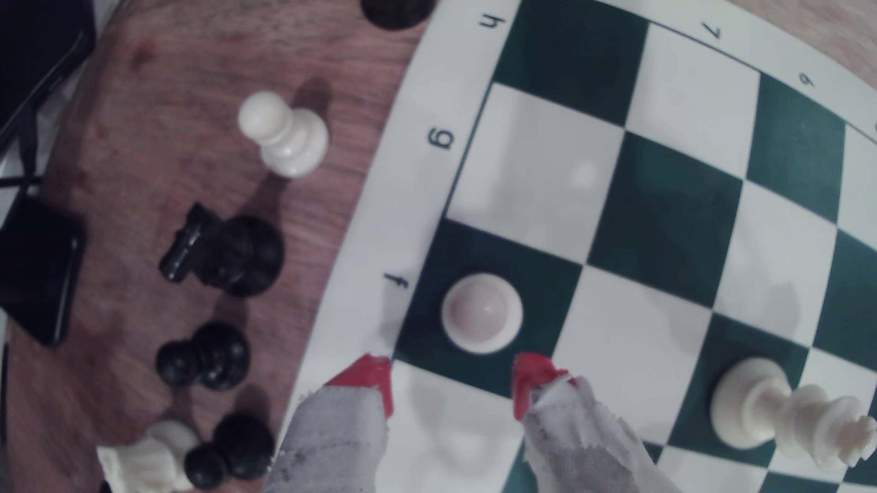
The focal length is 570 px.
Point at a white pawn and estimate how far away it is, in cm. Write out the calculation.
Position in the image: (481, 313)
Endpoints: (453, 342), (510, 284)
Size in the image = sqrt((510 - 453)**2 + (342 - 284)**2) = 81 px
True size ~ 1.9 cm
Depth = focal length * true size / size in the image = 570 * 1.9 / 81 = 13.4 cm
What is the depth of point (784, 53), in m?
0.141
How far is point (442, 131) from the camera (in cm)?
14.3
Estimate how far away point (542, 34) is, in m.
0.145
